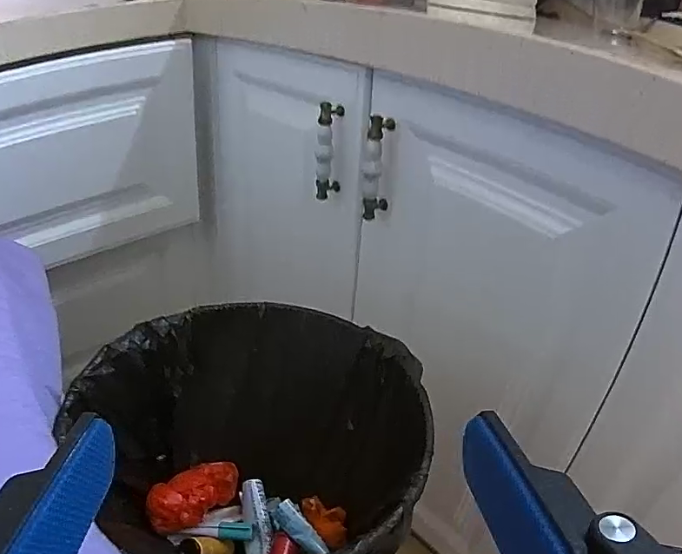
Q: Pick the nearer of the point at 20,442 and the point at 567,425.
A: the point at 20,442
Q: What margin of depth does the point at 91,72 have over the point at 635,237? Roughly is fine. Say it as you would aloud.
A: two hundred seventy millimetres
Q: Checking: how far is the point at 422,195 from my camera right now? Roughly is fine. Say it as you would aloud.
A: five hundred forty-eight millimetres
Q: Tell me the distance from the viewpoint to the point at 679,279. Roughly is fine. Say it as you would aloud.
A: three hundred fifty-nine millimetres
Q: How distant is the point at 482,88 from the point at 20,442? Roughly is fine. Say it as you would aloud.
A: four hundred sixteen millimetres
Q: For this image, determine the depth of the point at 482,88. Roughly is fine. Say it as you would aloud.
A: four hundred seventeen millimetres
Q: Not the pixel distance, the real one: how far is the point at 679,279 from the point at 567,425? Roughly is fine. Say it as you would aloud.
A: one hundred ninety-seven millimetres
